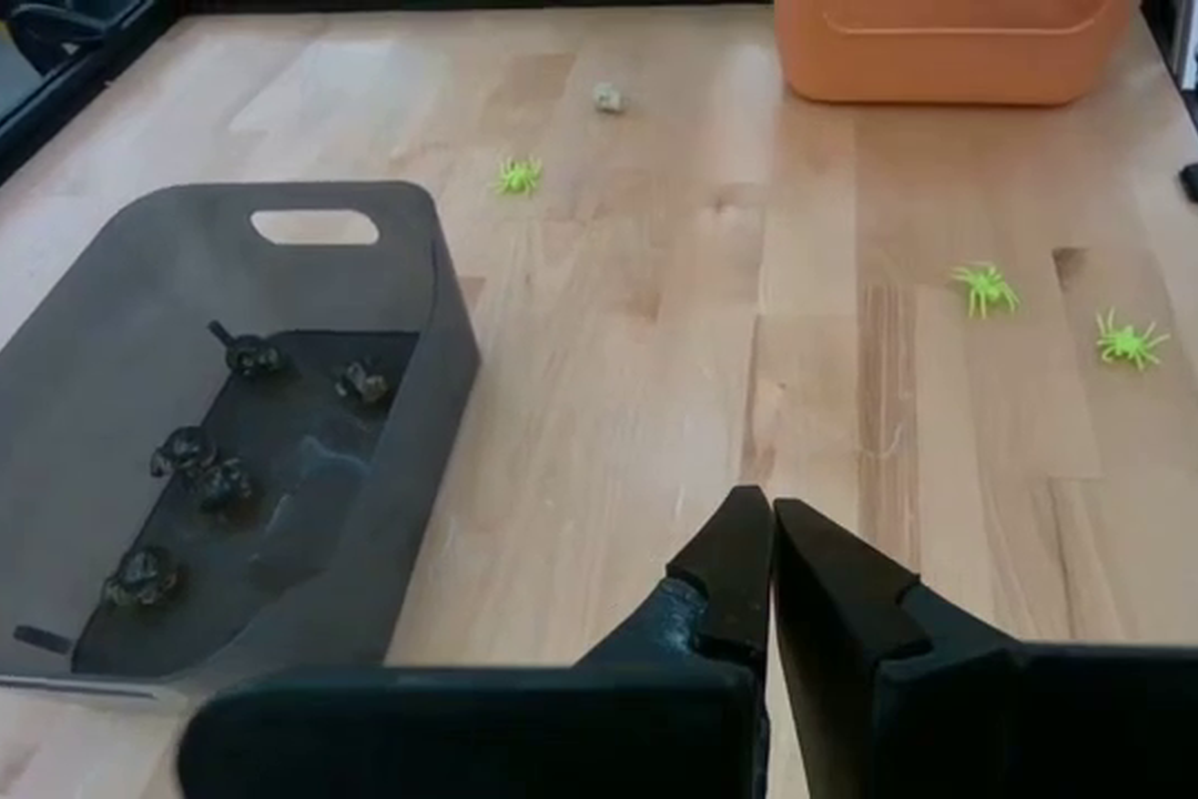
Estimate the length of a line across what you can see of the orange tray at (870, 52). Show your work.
True size ≈ 18.2 cm
Edge pixels: (779, 52), (1112, 52)
Size in the image = 1112 − 779 = 333 px
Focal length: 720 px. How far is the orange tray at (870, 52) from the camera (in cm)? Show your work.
Depth = focal length × true size ÷ size in the image = 720 × 18.2 ÷ 333 = 39.4 cm
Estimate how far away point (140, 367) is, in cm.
29.4
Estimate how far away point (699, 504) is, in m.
0.284
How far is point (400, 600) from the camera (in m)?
0.265
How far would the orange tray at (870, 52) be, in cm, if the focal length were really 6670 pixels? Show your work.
Depth = focal length × true size ÷ size in the image = 6670 × 18.2 ÷ 333 = 364.5 cm
